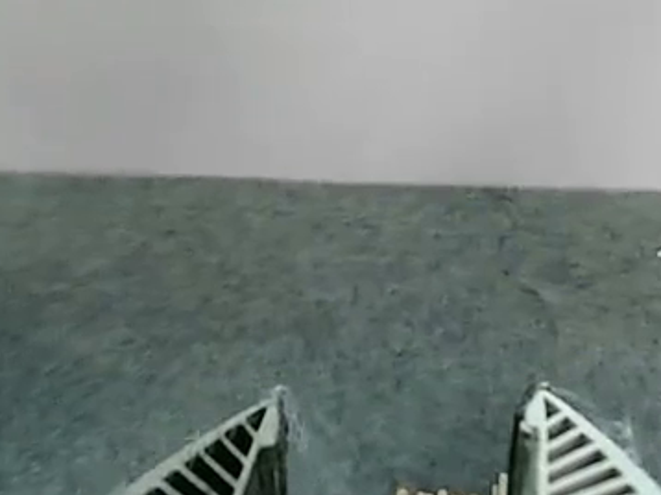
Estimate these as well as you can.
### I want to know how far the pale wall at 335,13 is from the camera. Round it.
Maybe 17 inches.

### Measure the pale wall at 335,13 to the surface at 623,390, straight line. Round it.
I get 9 inches.

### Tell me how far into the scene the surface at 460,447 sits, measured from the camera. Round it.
Looks like 16 inches.

